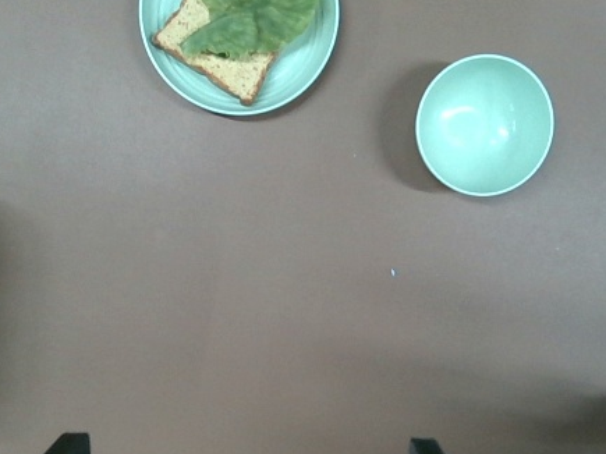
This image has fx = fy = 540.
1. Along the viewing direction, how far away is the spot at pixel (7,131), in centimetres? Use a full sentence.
Looking through the camera, the spot at pixel (7,131) is about 56.8 cm away.
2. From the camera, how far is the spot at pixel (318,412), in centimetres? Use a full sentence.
The depth at the spot at pixel (318,412) is 60.0 cm.
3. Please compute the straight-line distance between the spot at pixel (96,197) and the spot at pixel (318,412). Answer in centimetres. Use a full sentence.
Going straight from the spot at pixel (96,197) to the spot at pixel (318,412) covers 34.2 cm.
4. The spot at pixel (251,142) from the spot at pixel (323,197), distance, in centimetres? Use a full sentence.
The distance from the spot at pixel (251,142) to the spot at pixel (323,197) is 9.7 cm.
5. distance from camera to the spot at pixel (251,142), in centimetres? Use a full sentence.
The range from the camera to the spot at pixel (251,142) is 58.1 cm.
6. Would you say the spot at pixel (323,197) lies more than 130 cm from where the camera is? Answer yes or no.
No.
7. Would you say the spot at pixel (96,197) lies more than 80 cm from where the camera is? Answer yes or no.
No.
